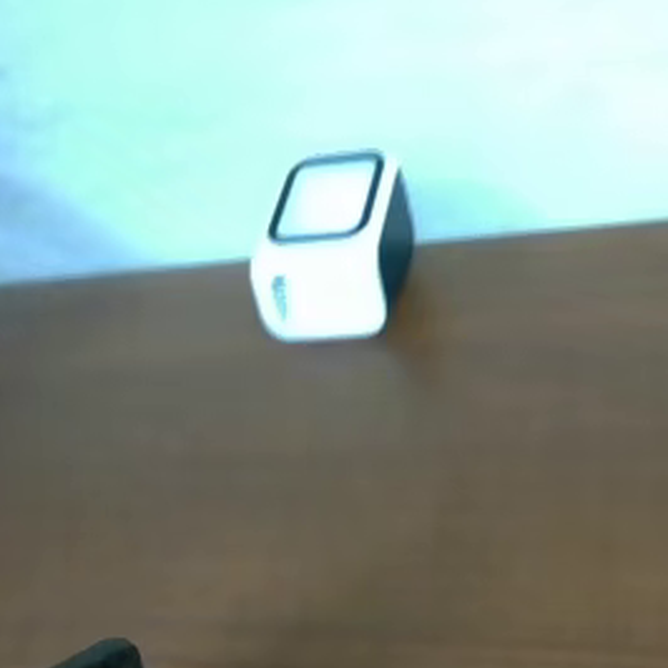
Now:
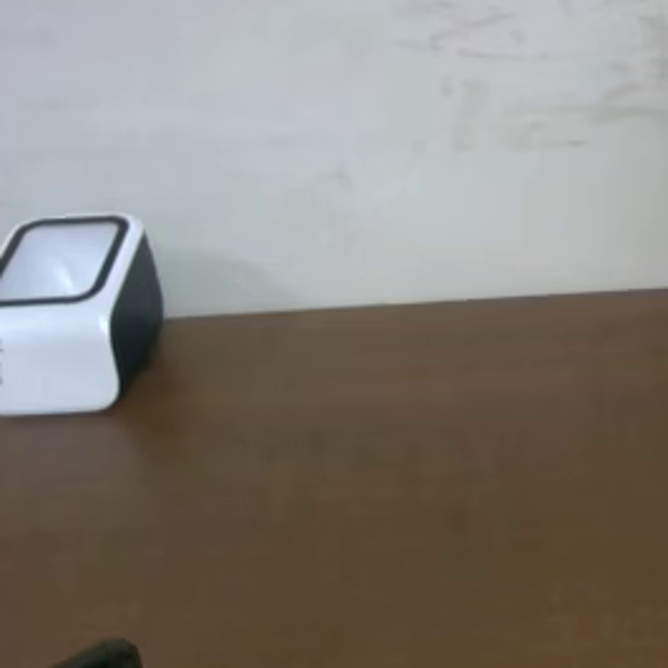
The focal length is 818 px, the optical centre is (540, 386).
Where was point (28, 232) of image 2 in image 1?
[301, 170]
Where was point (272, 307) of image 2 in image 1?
[510, 230]
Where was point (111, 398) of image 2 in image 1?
[379, 324]
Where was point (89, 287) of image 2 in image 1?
[356, 223]
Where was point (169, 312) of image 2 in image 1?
[420, 238]
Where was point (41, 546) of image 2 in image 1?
[340, 459]
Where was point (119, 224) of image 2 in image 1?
[377, 160]
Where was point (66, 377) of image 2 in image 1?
[341, 307]
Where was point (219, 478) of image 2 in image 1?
[482, 400]
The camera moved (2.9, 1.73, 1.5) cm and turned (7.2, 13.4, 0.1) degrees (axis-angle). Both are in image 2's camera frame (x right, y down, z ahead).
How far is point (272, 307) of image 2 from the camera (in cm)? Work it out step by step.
Same point in image 1: (510, 230)
Lens distortion: small
Without the rotation = (510, 230) rotated by (-7.2, -13.4, -0.1) degrees = (315, 332)
Disparity in x = 315 - 272 = 43 px
Pixels from centre = 315 - 540 = -225 px
Depth = (focal length * move right - pixels from centre * move ahead) / disparity = (818 * 2.9 - (-225) * 1.5) / 43 = (2372.2 - (-337.5)) / 43 = 2709.7 / 43 = 63.0 cm
